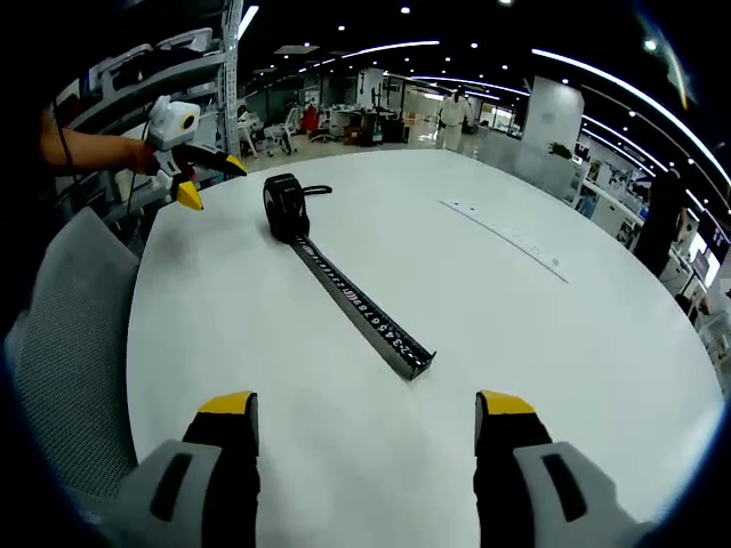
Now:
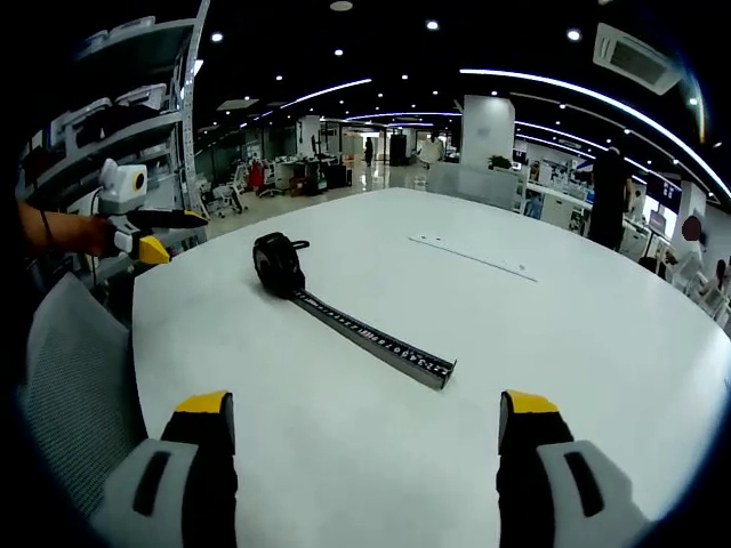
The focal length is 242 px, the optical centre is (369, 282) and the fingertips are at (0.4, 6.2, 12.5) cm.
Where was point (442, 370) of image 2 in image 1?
[416, 359]
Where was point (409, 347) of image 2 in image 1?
[390, 321]
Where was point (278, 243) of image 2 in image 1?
[286, 185]
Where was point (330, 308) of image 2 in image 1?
[324, 259]
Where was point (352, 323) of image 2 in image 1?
[340, 280]
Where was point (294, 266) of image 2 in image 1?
[298, 210]
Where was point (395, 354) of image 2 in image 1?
[372, 325]
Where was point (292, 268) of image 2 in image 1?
[297, 213]
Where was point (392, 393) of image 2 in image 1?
[355, 368]
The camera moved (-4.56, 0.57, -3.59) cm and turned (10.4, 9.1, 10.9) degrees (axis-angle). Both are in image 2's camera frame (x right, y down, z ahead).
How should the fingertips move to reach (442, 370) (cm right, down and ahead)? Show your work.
In image 1: (416, 359)
Lens distortion: too large to triangulate
Depth ≈ 21.2 cm
Right of the camera ≈ 6.9 cm
Down from the camera ≈ 8.5 cm
Offset = (right, down, depth) − fingertips = (6.9, 8.5, 21.2) − (0.4, 6.2, 12.5) = (6.5, 2.3, 8.7) cm
Between the fingers? no
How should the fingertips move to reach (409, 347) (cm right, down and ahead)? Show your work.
In image 1: (390, 321)
Lens distortion: small
With the camera's turn undone = (390, 321) rotated by (-10.4, -9.1, -10.9) degrees = (363, 366)
Shift in x = 363 − 409 = -46 px
Pixels from centre = 363 − 369 = -6 px
Depth = (focal length × move right − pixels from centre × move ahead) ÷ shift = (242 × (-4.56) − (-6) × (-3.59)) ÷ (-46) = (-1103.52 − 21.54) ÷ (-46) = -1125.06 ÷ (-46) = 24.5 cm
Right of the camera ≈ 4.1 cm
Down from the camera ≈ 6.9 cm
Offset = (right, down, depth) − fingertips = (4.1, 6.9, 24.5) − (0.4, 6.2, 12.5) = (3.7, 0.7, 12.0) cm
Between the fingers? no
